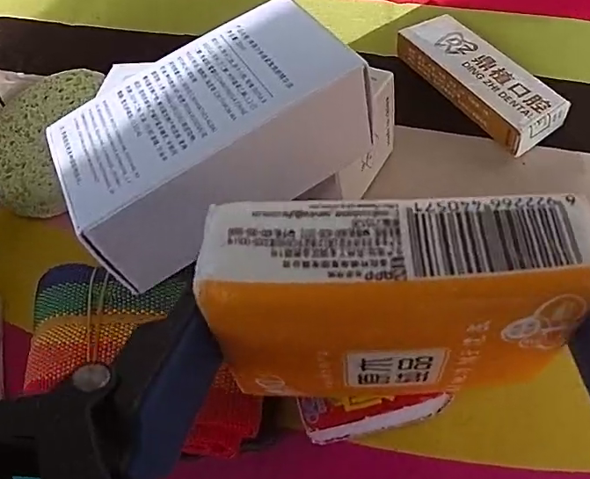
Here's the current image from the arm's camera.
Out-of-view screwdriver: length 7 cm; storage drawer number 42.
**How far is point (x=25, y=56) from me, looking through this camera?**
27.9 centimeters.

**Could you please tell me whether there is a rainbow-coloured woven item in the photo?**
Yes, there is a rainbow-coloured woven item.

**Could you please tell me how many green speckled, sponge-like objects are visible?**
There is one green speckled, sponge-like object.

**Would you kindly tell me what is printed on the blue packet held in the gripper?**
The packet held in the gripper is actually orange and white, and it has a barcode and Chinese characters printed on it.

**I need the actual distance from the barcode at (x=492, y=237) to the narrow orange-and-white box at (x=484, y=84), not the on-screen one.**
13.2 centimeters.

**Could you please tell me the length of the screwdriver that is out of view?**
7 cm.

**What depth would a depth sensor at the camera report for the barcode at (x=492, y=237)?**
8.9 centimeters.

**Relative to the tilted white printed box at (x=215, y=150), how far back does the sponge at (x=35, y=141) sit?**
9.4 centimeters.

